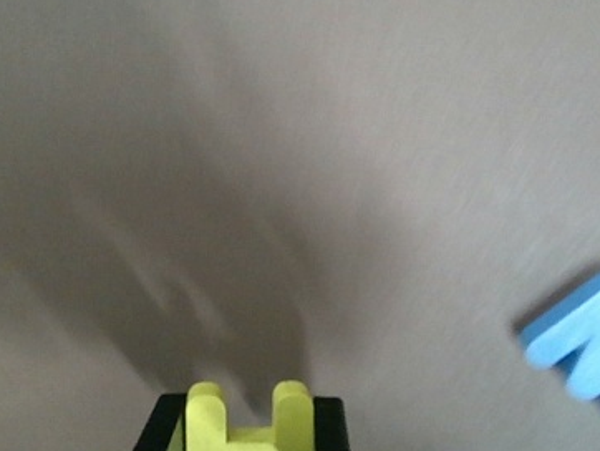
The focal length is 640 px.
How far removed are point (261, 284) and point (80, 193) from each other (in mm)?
52

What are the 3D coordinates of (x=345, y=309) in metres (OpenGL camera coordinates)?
(0.012, -0.022, -0.171)

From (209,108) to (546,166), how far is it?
0.08 m

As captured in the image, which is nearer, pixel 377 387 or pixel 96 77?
pixel 96 77

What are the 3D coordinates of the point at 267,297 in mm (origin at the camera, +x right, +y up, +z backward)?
(-9, -19, -170)

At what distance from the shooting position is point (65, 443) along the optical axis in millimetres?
187

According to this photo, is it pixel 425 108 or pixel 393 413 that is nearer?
pixel 425 108

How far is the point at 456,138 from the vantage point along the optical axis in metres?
0.16

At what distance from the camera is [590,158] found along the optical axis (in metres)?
0.16

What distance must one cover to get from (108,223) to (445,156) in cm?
8.7

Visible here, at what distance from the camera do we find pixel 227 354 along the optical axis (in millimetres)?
176

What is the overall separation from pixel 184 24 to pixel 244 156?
3.5cm

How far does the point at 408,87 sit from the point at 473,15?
0.02 meters

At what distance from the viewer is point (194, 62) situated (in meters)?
0.15

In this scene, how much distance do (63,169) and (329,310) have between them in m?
0.08

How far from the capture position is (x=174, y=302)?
0.17 metres

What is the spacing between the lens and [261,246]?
166mm

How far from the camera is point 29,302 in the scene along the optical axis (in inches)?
6.85

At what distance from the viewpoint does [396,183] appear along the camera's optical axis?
160 mm

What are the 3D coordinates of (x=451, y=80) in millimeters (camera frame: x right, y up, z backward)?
(36, 34, -152)

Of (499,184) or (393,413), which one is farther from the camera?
(393,413)
